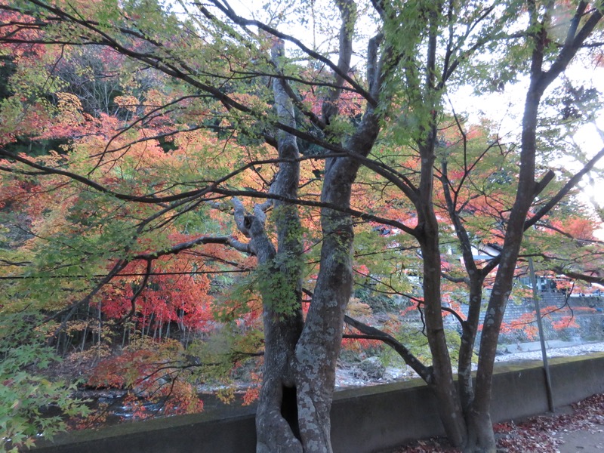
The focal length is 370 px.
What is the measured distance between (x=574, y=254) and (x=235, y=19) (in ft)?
20.3

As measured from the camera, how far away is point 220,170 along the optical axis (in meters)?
5.44

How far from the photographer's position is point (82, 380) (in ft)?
8.40

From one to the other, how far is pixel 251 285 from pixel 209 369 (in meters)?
1.74

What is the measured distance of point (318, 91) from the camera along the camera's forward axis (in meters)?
5.20

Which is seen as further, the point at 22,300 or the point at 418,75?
the point at 22,300

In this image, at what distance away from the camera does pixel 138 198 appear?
344 cm

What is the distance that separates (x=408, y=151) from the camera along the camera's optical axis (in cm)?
691

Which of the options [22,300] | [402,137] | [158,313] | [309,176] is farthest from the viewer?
[158,313]

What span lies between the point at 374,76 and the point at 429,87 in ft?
6.10

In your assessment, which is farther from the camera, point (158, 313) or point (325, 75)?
point (158, 313)

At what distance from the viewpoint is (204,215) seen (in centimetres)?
746

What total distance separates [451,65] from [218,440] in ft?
16.0

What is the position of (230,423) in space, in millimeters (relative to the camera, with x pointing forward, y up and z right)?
(4027, -2162, -784)

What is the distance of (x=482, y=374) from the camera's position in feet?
14.8

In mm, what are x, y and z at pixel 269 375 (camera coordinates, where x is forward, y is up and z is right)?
(4070, -1656, -356)

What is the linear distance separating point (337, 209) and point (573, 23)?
308cm

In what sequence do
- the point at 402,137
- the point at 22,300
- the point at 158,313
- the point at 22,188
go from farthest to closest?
the point at 158,313, the point at 22,188, the point at 22,300, the point at 402,137

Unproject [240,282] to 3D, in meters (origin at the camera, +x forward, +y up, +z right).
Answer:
(4.66, -0.72, -0.78)

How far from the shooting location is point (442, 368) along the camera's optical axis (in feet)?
14.8

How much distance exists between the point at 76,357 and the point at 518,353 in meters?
17.3

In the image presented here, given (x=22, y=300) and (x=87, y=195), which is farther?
(x=22, y=300)

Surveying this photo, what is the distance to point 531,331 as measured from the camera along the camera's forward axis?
43.4 feet
